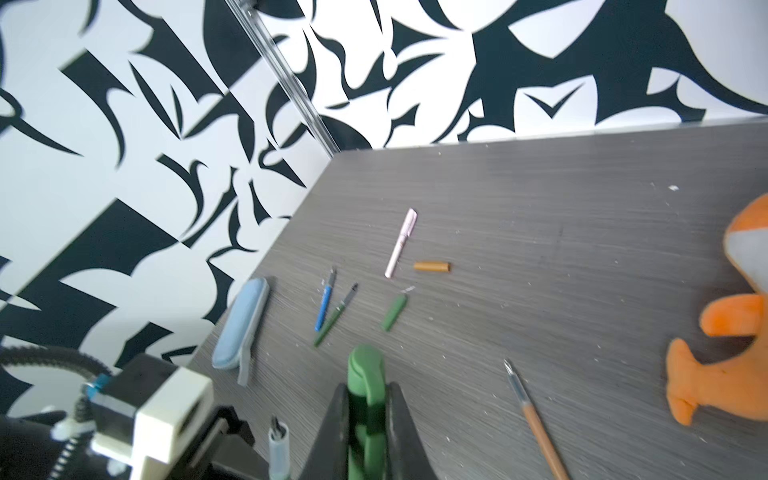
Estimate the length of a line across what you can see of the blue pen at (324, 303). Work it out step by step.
Real size ≈ 12.2 cm
Opposite edges: (317, 331), (334, 267)
Size in pixels = √((334 - 317)² + (331 - 267)²) = 66 px
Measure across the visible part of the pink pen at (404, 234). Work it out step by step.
Real size ≈ 13.5 cm
Opposite edges: (387, 278), (414, 210)
Size in pixels = √((414 - 387)² + (278 - 210)²) = 73 px
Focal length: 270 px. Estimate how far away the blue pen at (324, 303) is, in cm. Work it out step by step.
Distance = focal length × real size / size in pixels = 270 × 12.2 / 66 = 49.9 cm
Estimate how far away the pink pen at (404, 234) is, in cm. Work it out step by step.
Distance = focal length × real size / size in pixels = 270 × 13.5 / 73 = 49.9 cm
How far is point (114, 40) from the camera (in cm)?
49.3
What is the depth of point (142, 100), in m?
0.534
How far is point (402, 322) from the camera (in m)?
0.409
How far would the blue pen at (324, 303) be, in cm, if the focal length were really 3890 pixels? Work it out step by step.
Distance = focal length × real size / size in pixels = 3890 × 12.2 / 66 = 719.1 cm
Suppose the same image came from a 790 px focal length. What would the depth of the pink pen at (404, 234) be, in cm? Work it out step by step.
Distance = focal length × real size / size in pixels = 790 × 13.5 / 73 = 146.1 cm
